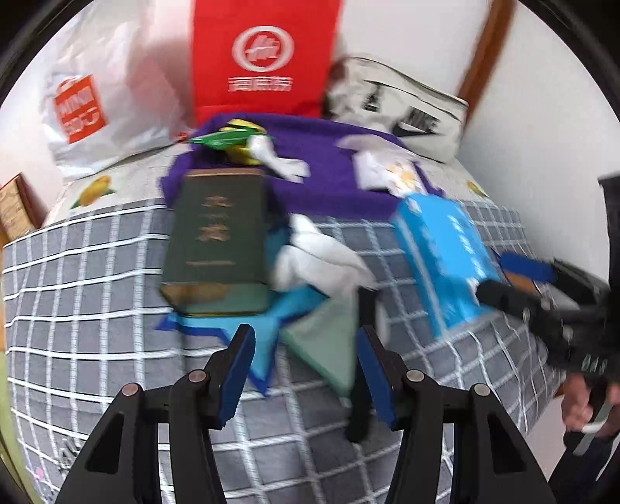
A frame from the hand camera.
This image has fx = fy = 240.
In camera coordinates, the point at (242,165) has a depth of 288 millimetres.
The camera sees the point at (303,94) at a depth of 326 millimetres.
Between the point at (457,282) and the point at (373,430), the greater distance from the camera belongs to the point at (457,282).
Of the pair the point at (220,261) and the point at (448,131), the one farther out is the point at (448,131).
